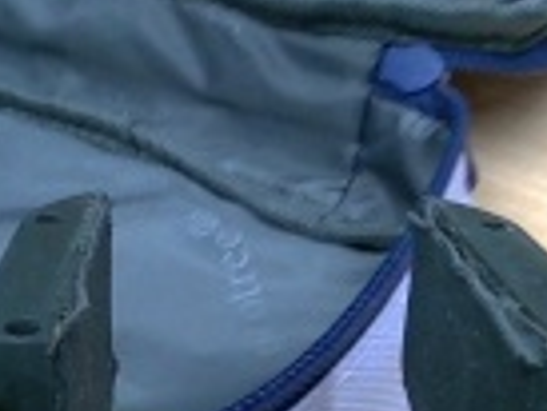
### Okay, how far behind the spot at (25, 381) does the spot at (161, 137) sit?
[A] 137 millimetres [B] 207 millimetres [C] 90 millimetres
[A] 137 millimetres

### What distance is the spot at (453, 377) from the camera at?
[A] 138 millimetres [B] 89 millimetres
[B] 89 millimetres

### Please identify which of the spot at (513, 77) and the spot at (297, 141) is nearest the camera.
[A] the spot at (297, 141) [B] the spot at (513, 77)
[A] the spot at (297, 141)

### Depth reading at the spot at (37, 185)?
[A] 318 millimetres [B] 202 millimetres
[B] 202 millimetres

### Find the distance between the spot at (297, 141) and the spot at (513, 77).
[A] 130 millimetres [B] 241 millimetres [C] 38 millimetres [D] 70 millimetres
[D] 70 millimetres

### Distance, the spot at (37, 185) to the spot at (377, 165)?
[A] 79 millimetres [B] 31 millimetres [C] 126 millimetres [D] 50 millimetres
[A] 79 millimetres

